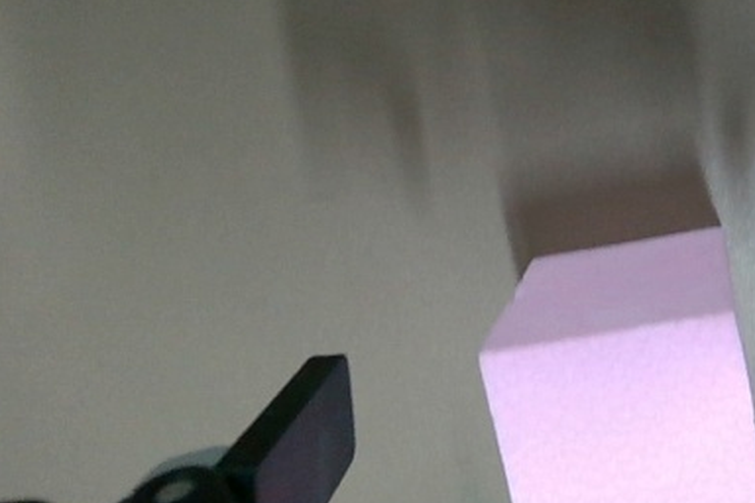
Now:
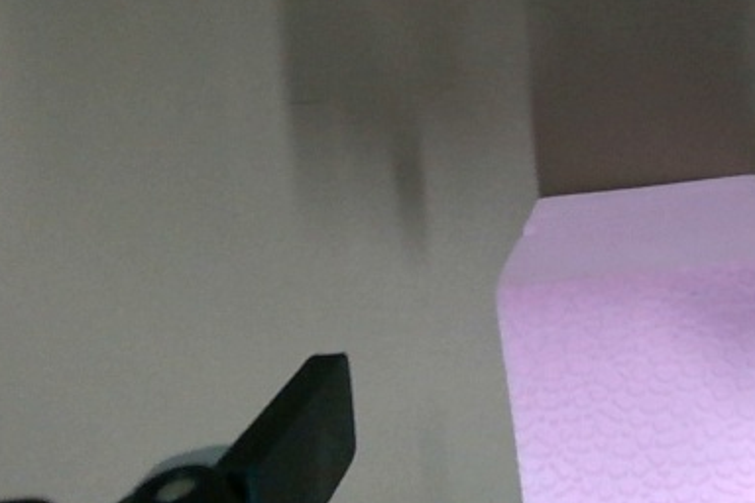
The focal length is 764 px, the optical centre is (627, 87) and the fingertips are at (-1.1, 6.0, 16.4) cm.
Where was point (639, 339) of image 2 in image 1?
[598, 391]
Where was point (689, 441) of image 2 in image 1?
[648, 471]
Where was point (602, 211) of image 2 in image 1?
[578, 271]
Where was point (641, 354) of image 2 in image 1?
[602, 403]
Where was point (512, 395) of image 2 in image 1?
[500, 439]
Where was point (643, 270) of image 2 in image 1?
[599, 332]
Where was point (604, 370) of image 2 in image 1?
[572, 417]
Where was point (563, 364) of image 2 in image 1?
[538, 414]
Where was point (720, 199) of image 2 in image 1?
[675, 257]
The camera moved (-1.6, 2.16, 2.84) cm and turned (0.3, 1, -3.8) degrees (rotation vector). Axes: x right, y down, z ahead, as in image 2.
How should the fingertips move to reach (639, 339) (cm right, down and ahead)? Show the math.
Match in image 1: (598, 391)
Lens distortion: small
Without the rotation = (598, 391) rotated by (-0.3, -1, 3.8) degrees = (564, 393)
Shift in x = 564 - 639 = -75 px
Pixels from centre = 564 - 627 = -63 px
Depth = (focal length × move right - pixels from centre × move ahead) / shift = (764 × (-1.6) - (-63) × 2.84) / (-75) = (-1222.4 - (-178.92)) / (-75) = -1043.48 / (-75) = 13.9 cm
Right of the camera = (x - centre x) × depth / focal length = (639 - 627) × 13.9 / 764 = 0.2 cm
Down from the camera = (y - centre y) × depth / focal length = (339 - 87) × 13.9 / 764 = 4.6 cm
Offset = (right, down, depth) - fingertips = (0.2, 4.6, 13.9) - (-1.1, 6.0, 16.4) = (1.3, -1.4, -2.5) cm
Between the fingers? maybe
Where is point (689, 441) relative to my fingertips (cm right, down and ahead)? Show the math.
Match in image 1: (648, 471)
Lens distortion: small
Without the rotation = (648, 471) rotated by (-0.3, -1, 3.8) degrees = (609, 476)
Shift in x = 609 - 689 = -80 px
Pixels from centre = 609 - 627 = -18 px
Depth = (focal length × move right - pixels from centre × move ahead) / shift = (764 × (-1.6) - (-18) × 2.84) / (-80) = (-1222.4 - (-51.12)) / (-80) = -1171.28 / (-80) = 14.6 cm
Right of the camera = (x - centre x) × depth / focal length = (689 - 627) × 14.6 / 764 = 1.2 cm
Down from the camera = (y - centre y) × depth / focal length = (441 - 87) × 14.6 / 764 = 6.8 cm
Offset = (right, down, depth) - fingertips = (1.2, 6.8, 14.6) - (-1.1, 6.0, 16.4) = (2.3, 0.8, -1.8) cm
Between the fingers? maybe
